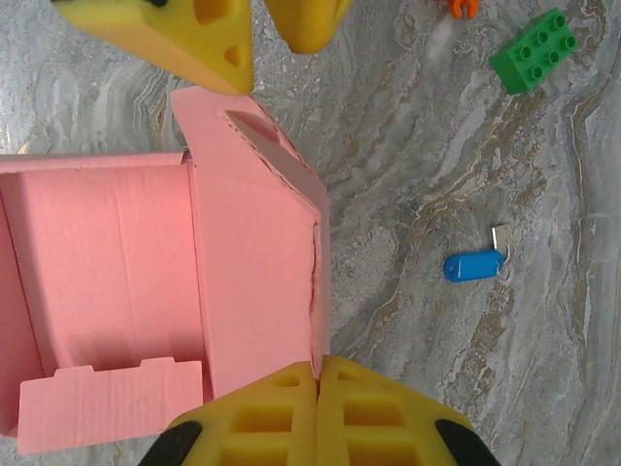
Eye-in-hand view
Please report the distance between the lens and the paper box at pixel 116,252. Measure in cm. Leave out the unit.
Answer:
22.1
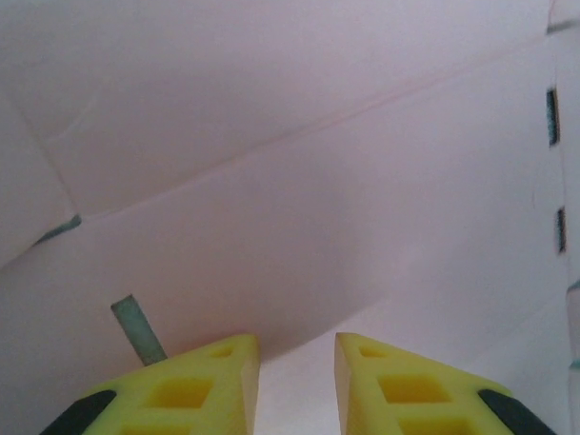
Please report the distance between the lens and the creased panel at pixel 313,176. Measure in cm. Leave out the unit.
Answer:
9.4
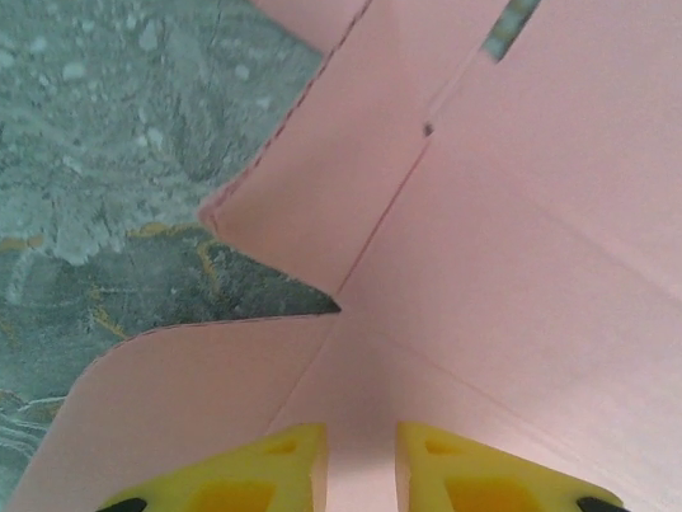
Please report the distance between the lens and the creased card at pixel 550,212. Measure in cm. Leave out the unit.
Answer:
10.3
